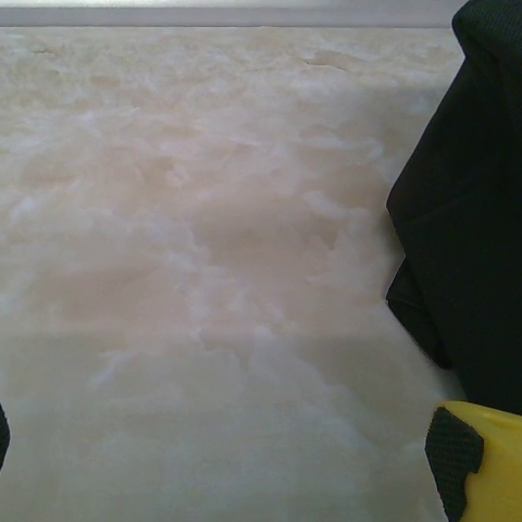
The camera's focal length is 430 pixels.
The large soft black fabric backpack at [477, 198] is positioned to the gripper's right.
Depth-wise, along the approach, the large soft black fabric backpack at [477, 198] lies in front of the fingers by 0.071 metres.
